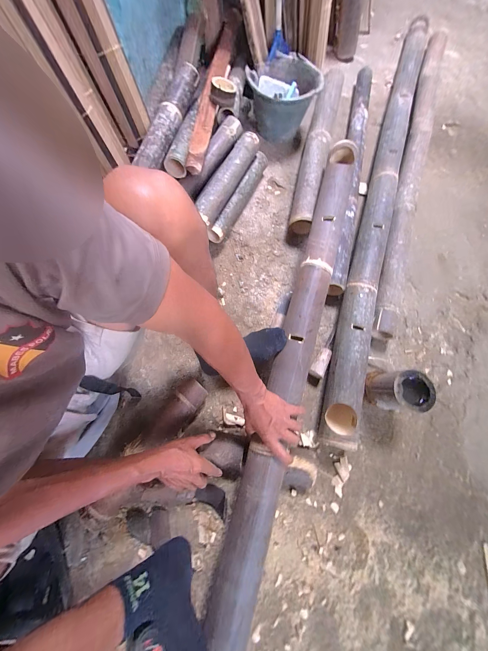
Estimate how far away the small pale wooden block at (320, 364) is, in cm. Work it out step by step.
Endpoints: (326, 347), (314, 378)
True span ≈ 9.3 cm
Span in pixels = √((326 − 314)² + (378 − 347)²) = 33 px
Focal length ≈ 230 px
Depth = focal length × true span / span in pixels = 230 × 9.3 / 33 = 64.8 cm
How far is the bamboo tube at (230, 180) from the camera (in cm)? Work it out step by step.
Endpoints: (255, 133), (201, 217)
True span ≈ 30.5 cm
Span in pixels = √((255 − 201)² + (217 − 133)²) = 100 px
Depth = focal length × true span / span in pixels = 230 × 30.5 / 100 = 70.2 cm
